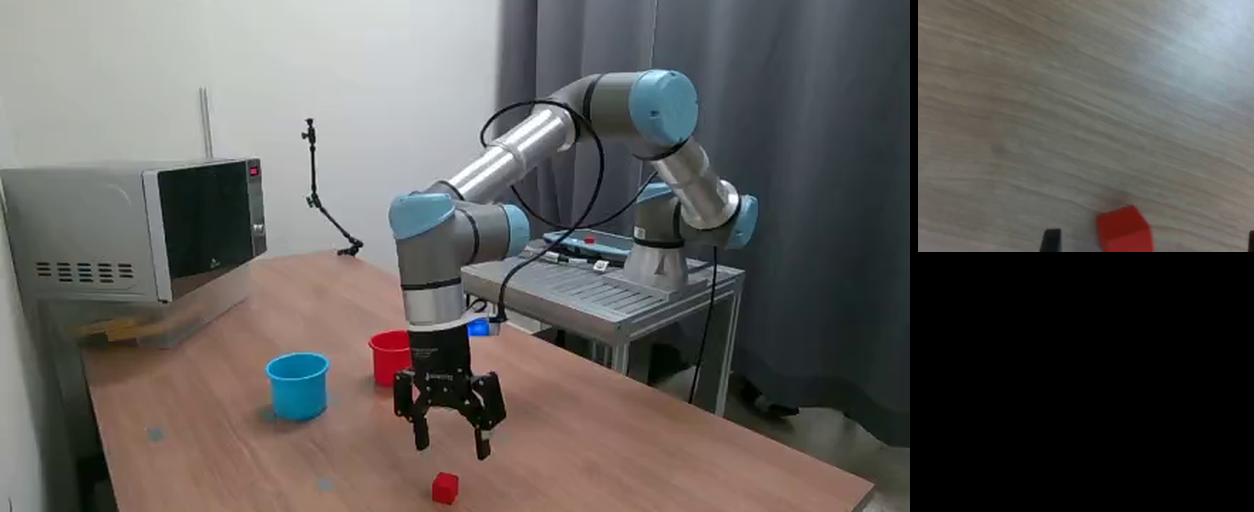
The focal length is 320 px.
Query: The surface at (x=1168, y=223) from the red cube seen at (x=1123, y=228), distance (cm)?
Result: They're about 4.5 cm apart.
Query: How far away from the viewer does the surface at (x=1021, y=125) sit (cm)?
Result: 17.2 cm or so.
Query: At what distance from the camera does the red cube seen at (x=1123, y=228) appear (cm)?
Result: Roughly 17.8 cm from the viewpoint.
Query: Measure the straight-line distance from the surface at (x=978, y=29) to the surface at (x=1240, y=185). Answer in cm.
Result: Somewhere around 18.6 cm.
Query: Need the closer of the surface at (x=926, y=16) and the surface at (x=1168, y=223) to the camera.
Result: the surface at (x=926, y=16)
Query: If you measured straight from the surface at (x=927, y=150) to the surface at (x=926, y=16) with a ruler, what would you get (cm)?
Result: roughly 6.5 cm
